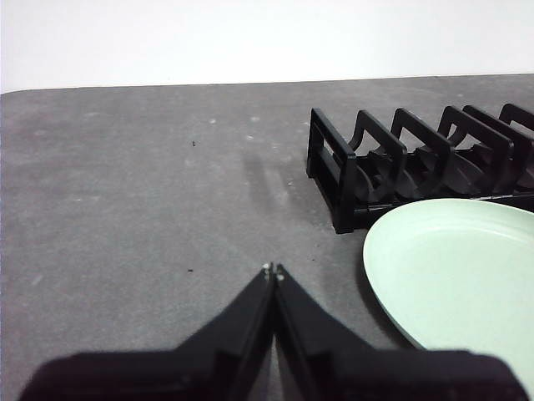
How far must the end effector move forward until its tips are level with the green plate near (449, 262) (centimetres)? about 16.2 cm
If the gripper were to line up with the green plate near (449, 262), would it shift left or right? right
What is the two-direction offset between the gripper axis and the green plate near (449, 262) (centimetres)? right 14.6 cm / down 8.6 cm
